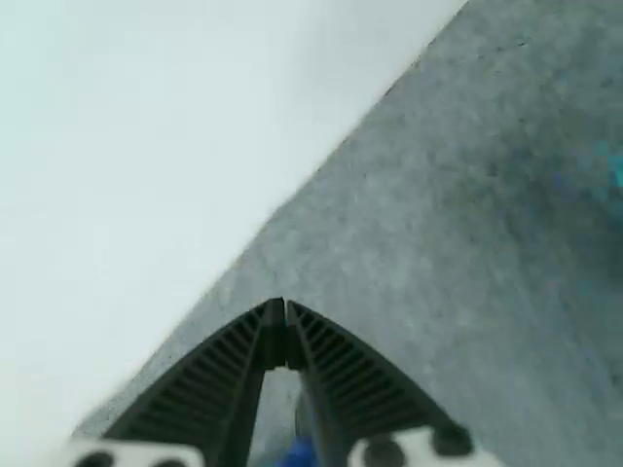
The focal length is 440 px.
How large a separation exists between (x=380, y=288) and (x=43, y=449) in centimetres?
42.1

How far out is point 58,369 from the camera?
38.7 centimetres

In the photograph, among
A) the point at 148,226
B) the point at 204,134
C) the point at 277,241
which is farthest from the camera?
the point at 277,241

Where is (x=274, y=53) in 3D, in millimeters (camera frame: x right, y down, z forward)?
(-22, -113, 277)

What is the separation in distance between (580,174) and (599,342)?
0.087m

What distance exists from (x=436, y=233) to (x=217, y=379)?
8.30 inches

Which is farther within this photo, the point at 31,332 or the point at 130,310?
the point at 130,310

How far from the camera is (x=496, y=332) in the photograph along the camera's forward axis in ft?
0.790

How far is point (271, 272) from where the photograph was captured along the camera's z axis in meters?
0.361

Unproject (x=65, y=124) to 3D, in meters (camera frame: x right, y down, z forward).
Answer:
(-0.135, -0.061, 0.245)

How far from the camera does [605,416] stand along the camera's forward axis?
0.201m

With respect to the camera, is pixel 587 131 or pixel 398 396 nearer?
pixel 398 396

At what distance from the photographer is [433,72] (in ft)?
1.009

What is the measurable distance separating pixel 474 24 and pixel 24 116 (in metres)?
0.279

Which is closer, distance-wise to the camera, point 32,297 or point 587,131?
point 587,131

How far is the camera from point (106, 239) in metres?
0.316

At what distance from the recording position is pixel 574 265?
0.739 feet

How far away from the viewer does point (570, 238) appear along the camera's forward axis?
0.230 m

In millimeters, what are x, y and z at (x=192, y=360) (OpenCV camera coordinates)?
(-27, 29, 100)

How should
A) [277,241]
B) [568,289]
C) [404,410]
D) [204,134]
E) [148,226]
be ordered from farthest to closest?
[277,241] → [148,226] → [204,134] → [568,289] → [404,410]

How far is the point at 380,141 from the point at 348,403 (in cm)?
25.9

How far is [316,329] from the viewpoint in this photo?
0.389ft

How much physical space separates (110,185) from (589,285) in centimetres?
28.3
